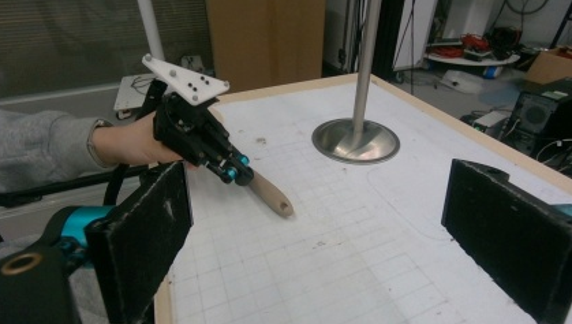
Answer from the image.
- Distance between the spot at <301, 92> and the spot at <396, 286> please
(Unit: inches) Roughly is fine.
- About 20 inches.
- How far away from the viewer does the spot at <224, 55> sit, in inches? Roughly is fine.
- Close to 79 inches.
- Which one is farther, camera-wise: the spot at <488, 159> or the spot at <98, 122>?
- The spot at <488, 159> is the more distant one.
